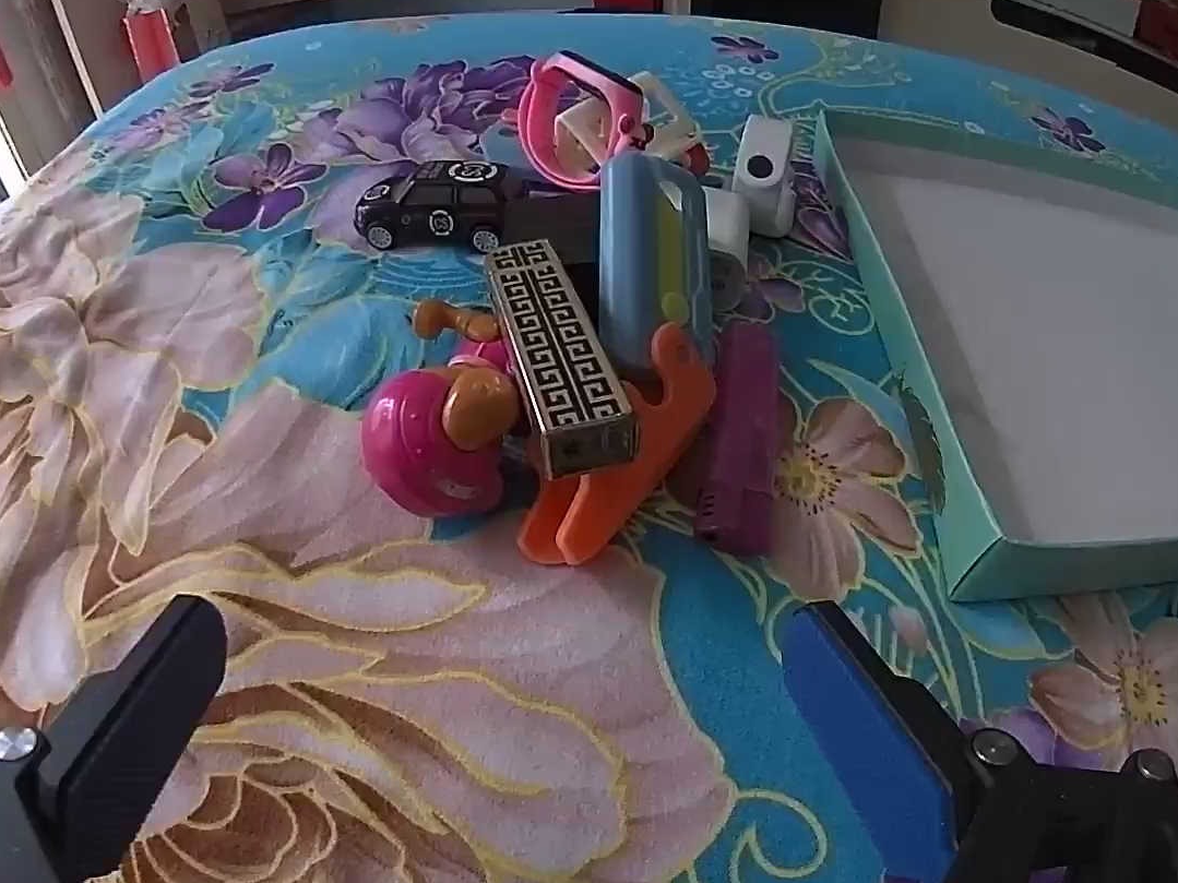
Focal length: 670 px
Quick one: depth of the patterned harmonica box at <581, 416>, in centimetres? 14.0 cm.
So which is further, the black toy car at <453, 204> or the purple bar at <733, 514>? The black toy car.
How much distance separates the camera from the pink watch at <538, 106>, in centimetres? 25.8 cm.
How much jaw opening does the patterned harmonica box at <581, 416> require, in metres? 0.021 m.
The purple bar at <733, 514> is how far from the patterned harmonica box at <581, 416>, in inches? 2.2 in.
